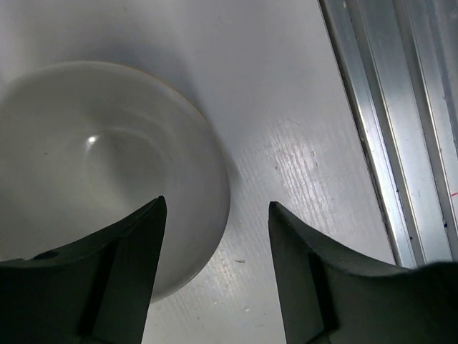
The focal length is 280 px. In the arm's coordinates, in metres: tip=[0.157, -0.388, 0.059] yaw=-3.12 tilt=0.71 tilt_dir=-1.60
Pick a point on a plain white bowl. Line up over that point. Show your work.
Plain white bowl: pixel (93, 165)
Spot straight below the gripper: (216, 188)
Gap right in the image ~ -0.068 m
Gap up in the image ~ 0.020 m
Image right, in the arm's axes = (cos(yaw), sin(yaw)) = (cos(-3.12), sin(-3.12)) = (-1.000, -0.022)
Image up, in the arm's axes = (-sin(yaw), cos(yaw)) = (0.022, -1.000)
Move = gap right * image right + gap up * image up = -0.068 * (-1.000, -0.022) + 0.020 * (0.022, -1.000) = (0.068, -0.019) m
Goal = tip + move = (0.157, -0.388) + (0.068, -0.019) = (0.225, -0.407) m
Distance to move = sqrt(0.068**2 + (-0.019)**2) = 0.071 m
Lined up before moving (within 0.02 m)? 0.071 >= 0.02, so no
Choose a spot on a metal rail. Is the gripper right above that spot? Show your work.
Metal rail: pixel (401, 130)
Spot straight below the gripper: (216, 188)
Gap right in the image ~ 0.127 m
Gap up in the image ~ 0.041 m
Image right, in the arm's axes = (cos(yaw), sin(yaw)) = (cos(-3.12), sin(-3.12)) = (-1.000, -0.022)
Image up, in the arm's axes = (-sin(yaw), cos(yaw)) = (0.022, -1.000)
Move = gap right * image right + gap up * image up = 0.127 * (-1.000, -0.022) + 0.041 * (0.022, -1.000) = (-0.126, -0.044) m
Goal = tip + move = (0.157, -0.388) + (-0.126, -0.044) = (0.031, -0.432) m
Distance to move = sqrt((-0.126)**2 + (-0.044)**2) = 0.133 m
Lined up (within 0.02 m)? 0.133 >= 0.02, so no
